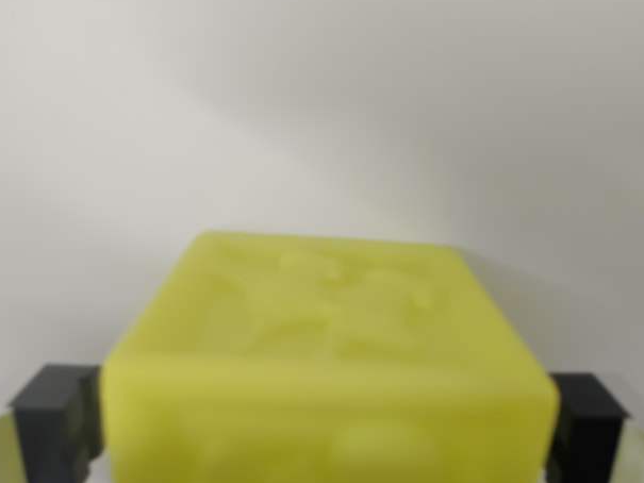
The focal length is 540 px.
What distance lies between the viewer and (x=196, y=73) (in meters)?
0.10

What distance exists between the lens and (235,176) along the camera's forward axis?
109mm

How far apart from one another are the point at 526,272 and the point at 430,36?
0.170ft

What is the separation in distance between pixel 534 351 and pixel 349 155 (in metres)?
0.06

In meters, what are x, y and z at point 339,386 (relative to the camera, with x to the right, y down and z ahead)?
(0.002, 0.018, 0.067)

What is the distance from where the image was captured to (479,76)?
103 mm

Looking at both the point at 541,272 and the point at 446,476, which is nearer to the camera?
the point at 446,476

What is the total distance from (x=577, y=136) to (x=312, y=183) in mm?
53

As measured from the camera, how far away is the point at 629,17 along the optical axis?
0.327 ft

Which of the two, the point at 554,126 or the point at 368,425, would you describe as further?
the point at 554,126

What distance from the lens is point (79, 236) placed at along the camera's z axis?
11.3 cm

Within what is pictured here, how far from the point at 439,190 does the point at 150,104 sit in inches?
2.34

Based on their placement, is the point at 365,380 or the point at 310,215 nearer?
the point at 365,380

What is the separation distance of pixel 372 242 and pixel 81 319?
65 mm

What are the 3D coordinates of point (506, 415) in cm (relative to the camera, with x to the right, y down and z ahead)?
(2.3, 2.2, 6.8)

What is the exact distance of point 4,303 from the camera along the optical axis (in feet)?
0.39

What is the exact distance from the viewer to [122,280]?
0.12 metres

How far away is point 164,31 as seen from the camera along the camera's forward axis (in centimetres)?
10.2

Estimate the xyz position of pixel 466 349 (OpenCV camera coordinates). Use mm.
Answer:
(20, 15, 74)

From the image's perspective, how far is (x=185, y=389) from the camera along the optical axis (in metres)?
0.07
